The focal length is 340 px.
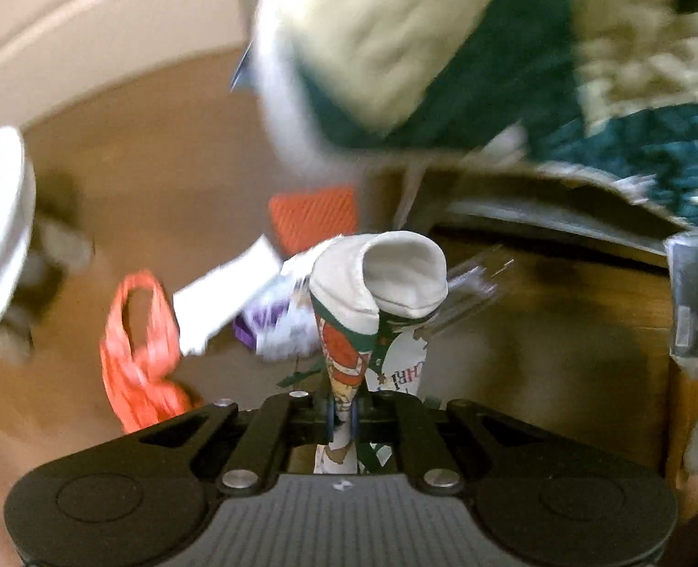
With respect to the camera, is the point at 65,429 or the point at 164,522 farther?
the point at 65,429

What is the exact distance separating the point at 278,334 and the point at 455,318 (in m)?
0.186

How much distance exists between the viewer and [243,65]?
0.478 m

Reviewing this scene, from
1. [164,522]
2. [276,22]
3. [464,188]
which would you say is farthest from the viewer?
[464,188]

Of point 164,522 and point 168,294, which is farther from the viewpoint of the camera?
point 168,294

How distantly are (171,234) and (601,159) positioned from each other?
0.437 metres

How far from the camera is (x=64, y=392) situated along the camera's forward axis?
31.0cm

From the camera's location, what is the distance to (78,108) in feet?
1.499

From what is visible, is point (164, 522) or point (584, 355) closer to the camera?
point (164, 522)

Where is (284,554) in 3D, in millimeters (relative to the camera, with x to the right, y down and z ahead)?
(-9, 40, 39)

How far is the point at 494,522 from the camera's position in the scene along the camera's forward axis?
43 mm

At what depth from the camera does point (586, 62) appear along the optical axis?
114 millimetres

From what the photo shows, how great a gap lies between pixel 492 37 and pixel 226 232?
13.55 inches

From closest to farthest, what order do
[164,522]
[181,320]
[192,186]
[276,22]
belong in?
[164,522] < [276,22] < [181,320] < [192,186]

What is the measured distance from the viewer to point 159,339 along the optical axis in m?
0.331

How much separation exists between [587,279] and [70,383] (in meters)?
0.679

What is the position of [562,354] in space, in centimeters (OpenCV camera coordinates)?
(25.5, 8.3, 35.0)

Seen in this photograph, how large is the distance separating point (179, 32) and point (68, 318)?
0.500 meters

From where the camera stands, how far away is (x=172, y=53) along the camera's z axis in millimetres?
468

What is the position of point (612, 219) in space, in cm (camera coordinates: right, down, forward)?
(28.5, -7.2, 29.0)

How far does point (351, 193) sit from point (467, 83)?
0.272 metres

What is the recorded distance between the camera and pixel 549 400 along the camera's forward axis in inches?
13.11

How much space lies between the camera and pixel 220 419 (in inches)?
3.26
